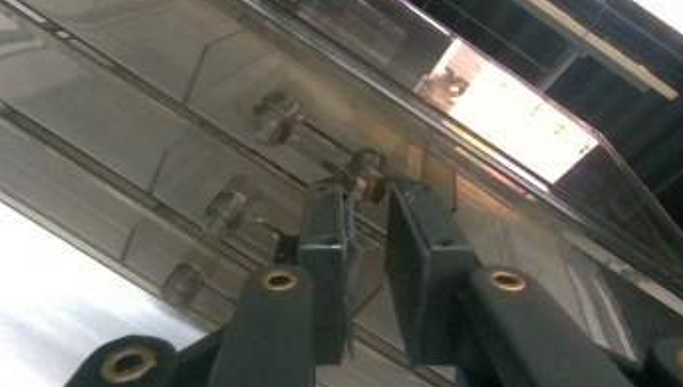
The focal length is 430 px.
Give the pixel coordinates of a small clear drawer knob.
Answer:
(364, 167)

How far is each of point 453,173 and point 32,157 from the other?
0.407ft

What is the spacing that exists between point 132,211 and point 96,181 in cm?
1.4

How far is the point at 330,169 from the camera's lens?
0.303 feet

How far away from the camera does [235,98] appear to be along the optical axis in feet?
0.295

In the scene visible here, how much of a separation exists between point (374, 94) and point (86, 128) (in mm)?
86

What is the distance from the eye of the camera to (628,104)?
1.713 meters

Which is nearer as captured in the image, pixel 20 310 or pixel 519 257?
pixel 519 257

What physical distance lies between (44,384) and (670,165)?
5.494ft

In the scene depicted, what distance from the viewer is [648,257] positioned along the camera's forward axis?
9.2 centimetres

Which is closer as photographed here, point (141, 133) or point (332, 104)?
point (332, 104)

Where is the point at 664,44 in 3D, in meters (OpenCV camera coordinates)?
(0.768, -0.356, 1.055)

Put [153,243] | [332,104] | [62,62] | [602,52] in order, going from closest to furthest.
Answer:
[332,104] → [62,62] → [153,243] → [602,52]

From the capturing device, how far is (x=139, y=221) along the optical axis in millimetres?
130

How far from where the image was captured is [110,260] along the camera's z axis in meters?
0.141

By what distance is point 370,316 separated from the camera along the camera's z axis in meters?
0.117

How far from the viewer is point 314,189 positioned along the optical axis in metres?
0.093

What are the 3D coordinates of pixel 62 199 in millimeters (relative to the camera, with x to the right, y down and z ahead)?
(-89, 2, 133)
